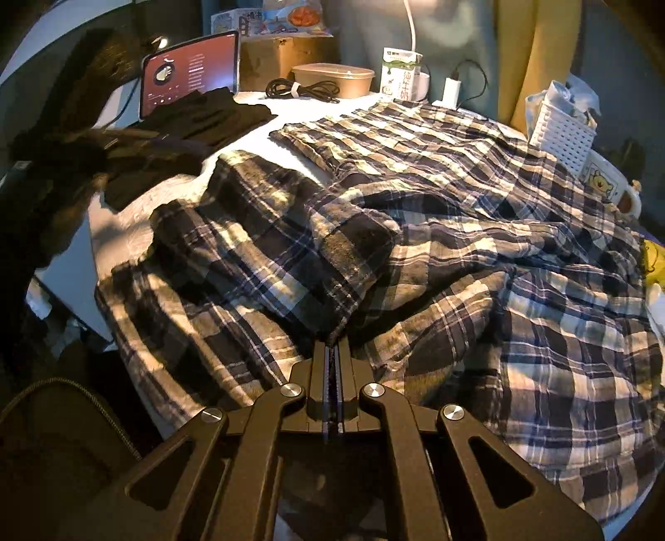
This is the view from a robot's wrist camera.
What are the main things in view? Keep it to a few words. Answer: Plaid shirt, black cloth, tablet-like screen, cardboard box, lidded container, coiled cable, white basket, curtain, gripper
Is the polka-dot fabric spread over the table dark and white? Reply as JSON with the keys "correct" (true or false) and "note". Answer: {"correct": false, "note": "The fabric is dark and white, but its pattern is plaid, not polka dots."}
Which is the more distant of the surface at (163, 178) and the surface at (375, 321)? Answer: the surface at (163, 178)
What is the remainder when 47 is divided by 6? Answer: The remainder is 5, because 6 times 7 is 42 and 47 minus 42 is 5.
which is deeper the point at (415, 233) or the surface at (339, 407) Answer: the point at (415, 233)
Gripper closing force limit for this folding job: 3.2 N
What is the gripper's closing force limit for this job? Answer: 3.2 N
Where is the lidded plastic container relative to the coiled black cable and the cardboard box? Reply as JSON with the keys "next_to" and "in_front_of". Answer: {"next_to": "coiled black cable", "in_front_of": "cardboard box"}
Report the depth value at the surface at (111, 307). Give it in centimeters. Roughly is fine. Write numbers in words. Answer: twelve centimetres
